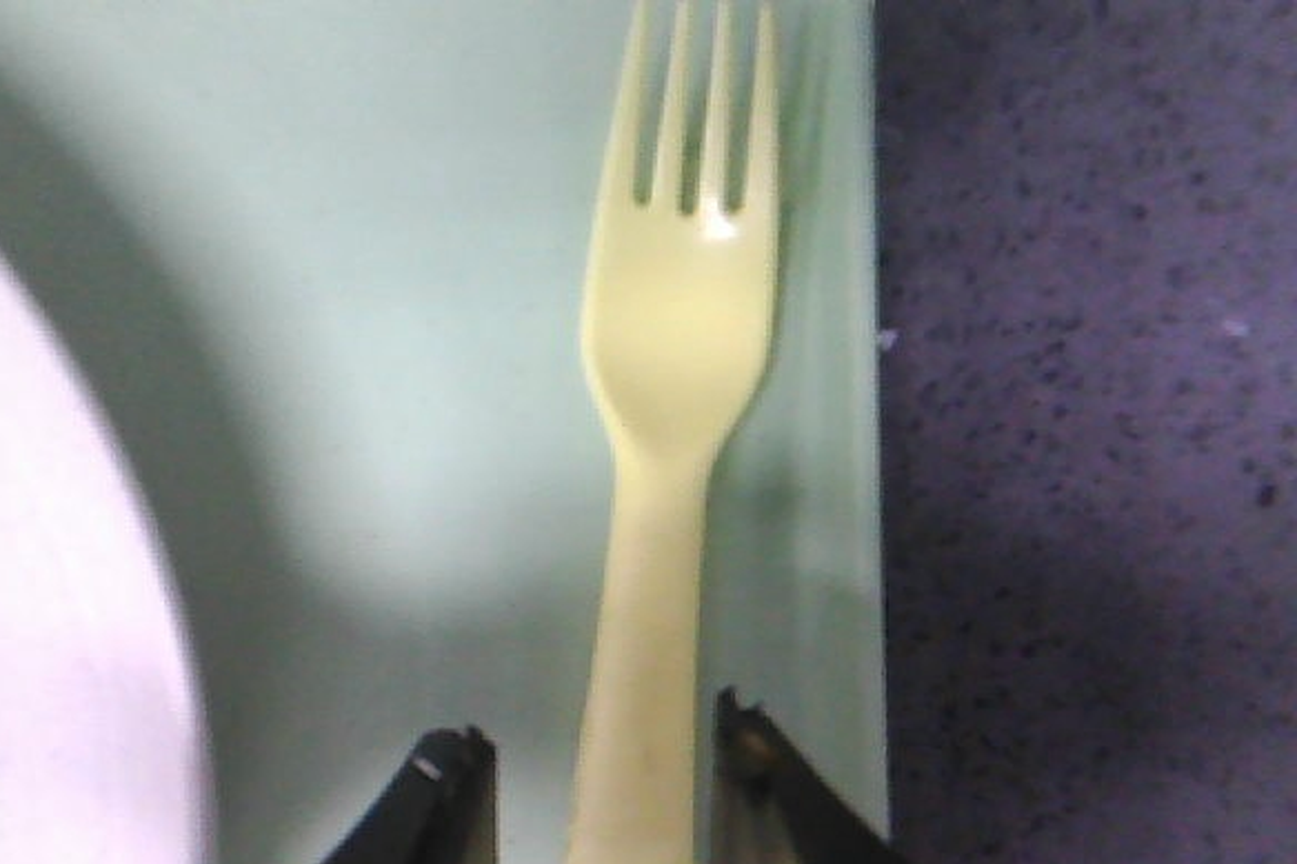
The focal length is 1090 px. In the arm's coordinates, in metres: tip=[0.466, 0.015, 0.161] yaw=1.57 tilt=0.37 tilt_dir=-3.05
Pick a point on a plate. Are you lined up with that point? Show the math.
Plate: at (41, 765)
Where the gripper would land: (613, 742)
Offset right in the image ≈ -0.080 m
Offset up in the image ≈ -0.002 m
Image right, in the arm's axes = (cos(yaw), sin(yaw)) = (cos(1.57), sin(1.57)) = (0.001, 1.000)
Image up, in the arm's axes = (-sin(yaw), cos(yaw)) = (-1.000, 0.001)
Move = offset right × image right + offset up × image up = -0.080 × (0.001, 1.000) + (-0.002) × (-1.000, 0.001) = (0.002, -0.080) m
New position = tip + move = (0.466, 0.015) + (0.002, -0.080) = (0.468, -0.065) m
Length of the move = √(0.002² + (-0.080)²) = 0.080 m
Lined up (within 0.02 m)? 0.080 ≥ 0.02, so no
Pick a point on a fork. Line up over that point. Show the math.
Fork: at (678, 305)
Where the gripper would land: (613, 742)
Offset right in the image ≈ 0.011 m
Offset up in the image ≈ 0.059 m
Image right, in the arm's axes = (cos(yaw), sin(yaw)) = (cos(1.57), sin(1.57)) = (0.001, 1.000)
Image up, in the arm's axes = (-sin(yaw), cos(yaw)) = (-1.000, 0.001)
Move = offset right × image right + offset up × image up = 0.011 × (0.001, 1.000) + 0.059 × (-1.000, 0.001) = (-0.059, 0.011) m
New position = tip + move = (0.466, 0.015) + (-0.059, 0.011) = (0.407, 0.026) m
Length of the move = √((-0.059)² + 0.011²) = 0.060 m
Lined up before the move (within 0.02 m)? 0.060 ≥ 0.02, so no
